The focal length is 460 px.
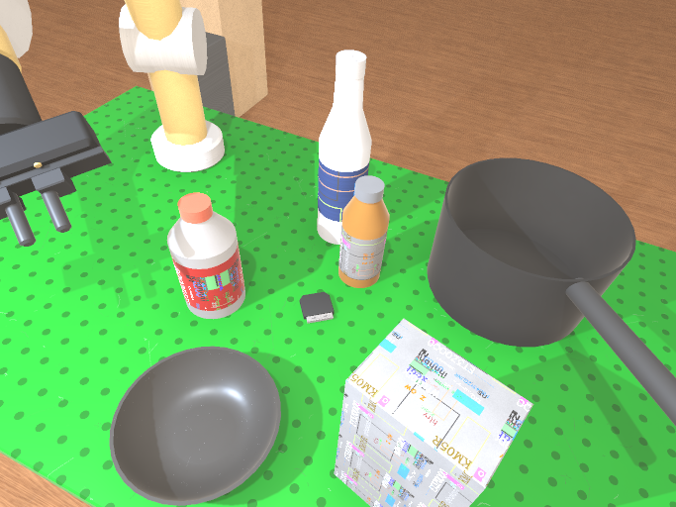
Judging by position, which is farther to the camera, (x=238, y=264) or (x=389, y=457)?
(x=238, y=264)

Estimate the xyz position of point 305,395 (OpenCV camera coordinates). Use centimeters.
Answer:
(-3.2, 14.1, 44.8)

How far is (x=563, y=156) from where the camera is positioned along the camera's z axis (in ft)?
6.441

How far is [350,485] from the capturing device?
383mm

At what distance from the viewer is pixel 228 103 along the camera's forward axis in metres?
1.782

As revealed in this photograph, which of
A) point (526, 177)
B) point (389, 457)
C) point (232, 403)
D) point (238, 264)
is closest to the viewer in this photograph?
point (389, 457)

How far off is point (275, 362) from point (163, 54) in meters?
0.403

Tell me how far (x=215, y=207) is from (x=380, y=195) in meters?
0.274

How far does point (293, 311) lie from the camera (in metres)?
0.520

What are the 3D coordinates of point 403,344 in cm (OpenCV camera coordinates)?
(4.3, 5.9, 29.6)

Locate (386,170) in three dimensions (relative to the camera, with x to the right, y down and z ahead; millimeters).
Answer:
(77, -130, 721)

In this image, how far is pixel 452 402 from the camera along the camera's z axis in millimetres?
268

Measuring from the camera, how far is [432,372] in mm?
282

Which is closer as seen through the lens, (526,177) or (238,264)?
(238,264)

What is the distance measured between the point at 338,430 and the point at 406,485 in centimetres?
13.0

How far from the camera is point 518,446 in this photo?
1.384 feet

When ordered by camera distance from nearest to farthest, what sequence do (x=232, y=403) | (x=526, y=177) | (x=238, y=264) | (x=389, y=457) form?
1. (x=389, y=457)
2. (x=232, y=403)
3. (x=238, y=264)
4. (x=526, y=177)

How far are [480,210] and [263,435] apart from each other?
0.394 m

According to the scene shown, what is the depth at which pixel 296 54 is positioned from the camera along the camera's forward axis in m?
2.532

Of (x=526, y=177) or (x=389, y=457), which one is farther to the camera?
(x=526, y=177)

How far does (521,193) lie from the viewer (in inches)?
23.05

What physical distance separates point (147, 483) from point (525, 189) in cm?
52.2

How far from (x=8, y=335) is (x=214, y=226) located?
0.255m
